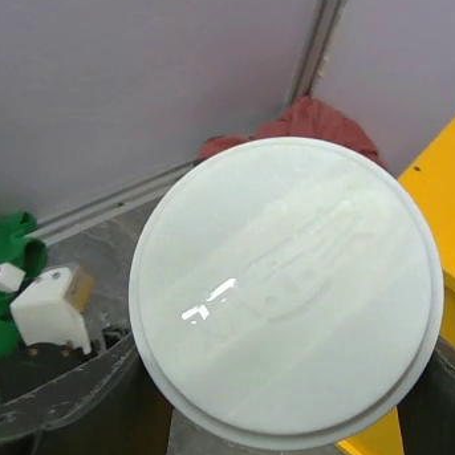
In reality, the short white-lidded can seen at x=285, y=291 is 6.6 cm wide.
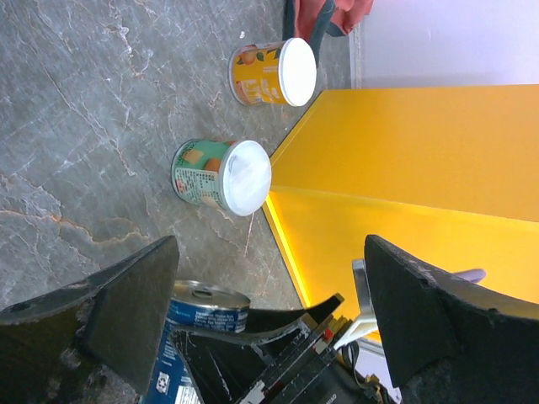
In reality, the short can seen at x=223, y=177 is 5.7 cm wide.
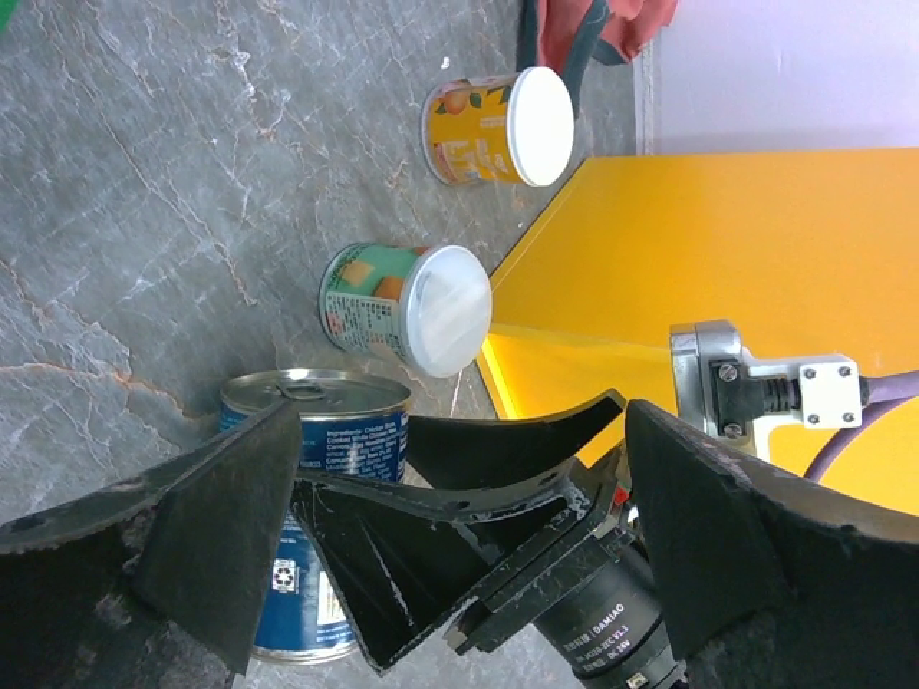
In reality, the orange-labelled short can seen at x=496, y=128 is 5.8 cm wide.
